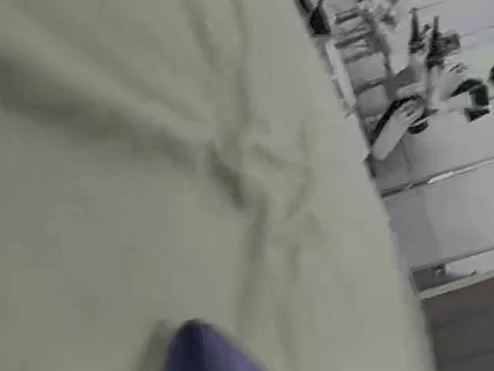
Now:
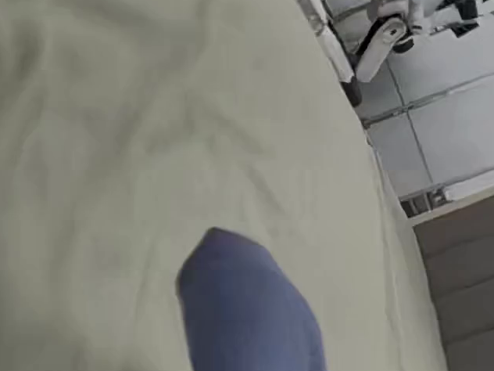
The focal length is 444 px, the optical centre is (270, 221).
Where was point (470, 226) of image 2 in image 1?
[473, 303]
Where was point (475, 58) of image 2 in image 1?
[485, 141]
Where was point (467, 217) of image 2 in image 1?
[471, 295]
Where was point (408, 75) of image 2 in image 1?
[420, 152]
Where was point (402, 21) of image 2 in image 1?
[418, 104]
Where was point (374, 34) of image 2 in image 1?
[391, 113]
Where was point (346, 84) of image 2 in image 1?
[365, 161]
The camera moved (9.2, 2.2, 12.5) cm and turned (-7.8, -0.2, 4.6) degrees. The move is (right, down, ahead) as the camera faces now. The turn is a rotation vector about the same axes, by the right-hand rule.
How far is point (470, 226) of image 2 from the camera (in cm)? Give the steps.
In image 1: (473, 303)
Lens distortion: too large to triangulate
Depth by eye ≈ 140.3 cm
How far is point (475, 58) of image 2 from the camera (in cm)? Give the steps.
In image 1: (485, 141)
Lens distortion: too large to triangulate
Depth by eye ≈ 359.7 cm
